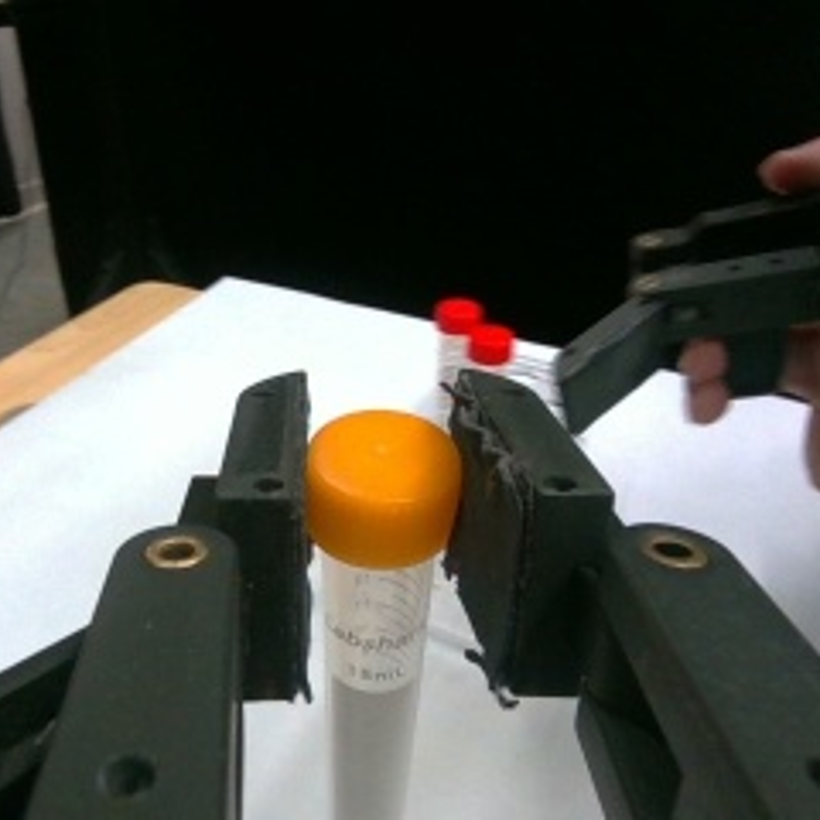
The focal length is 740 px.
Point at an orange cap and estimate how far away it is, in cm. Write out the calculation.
Pixel: (384, 466)
Opposite edges: (384, 411), (384, 568)
Size in the image = 568 - 411 = 157 px
True size ≈ 2.0 cm
Distance = focal length × true size / size in the image = 740 × 2.0 / 157 = 9.4 cm
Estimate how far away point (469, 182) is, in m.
1.042
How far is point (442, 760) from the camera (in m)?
0.298
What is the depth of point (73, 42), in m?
1.320
